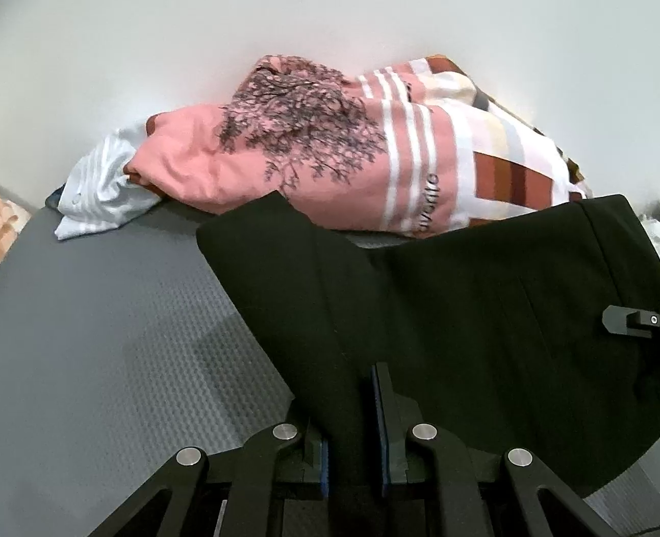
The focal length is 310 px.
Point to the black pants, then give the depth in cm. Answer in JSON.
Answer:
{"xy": [453, 311], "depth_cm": 17.2}

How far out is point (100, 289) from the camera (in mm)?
241

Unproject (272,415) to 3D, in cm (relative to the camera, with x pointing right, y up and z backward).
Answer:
(-3.9, -9.6, -18.9)

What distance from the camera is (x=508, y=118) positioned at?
0.349 meters

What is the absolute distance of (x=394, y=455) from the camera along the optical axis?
6.9cm

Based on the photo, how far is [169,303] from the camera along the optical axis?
9.59 inches

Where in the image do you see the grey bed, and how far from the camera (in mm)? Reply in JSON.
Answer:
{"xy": [96, 351], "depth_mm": 197}

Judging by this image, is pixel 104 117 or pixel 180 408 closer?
pixel 180 408

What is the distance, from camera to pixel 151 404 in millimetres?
178

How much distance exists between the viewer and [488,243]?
0.192 meters

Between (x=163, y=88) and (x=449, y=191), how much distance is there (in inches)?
15.03

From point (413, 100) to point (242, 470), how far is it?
373mm

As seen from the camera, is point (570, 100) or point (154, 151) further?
point (570, 100)

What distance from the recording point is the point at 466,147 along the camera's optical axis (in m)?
0.292

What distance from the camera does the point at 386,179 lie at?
0.936 ft

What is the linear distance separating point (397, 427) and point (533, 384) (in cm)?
11.4

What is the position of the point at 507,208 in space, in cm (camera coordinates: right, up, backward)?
(20.3, 7.3, -31.9)

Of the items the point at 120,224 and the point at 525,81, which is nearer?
the point at 120,224

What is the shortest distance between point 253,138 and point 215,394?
235 mm
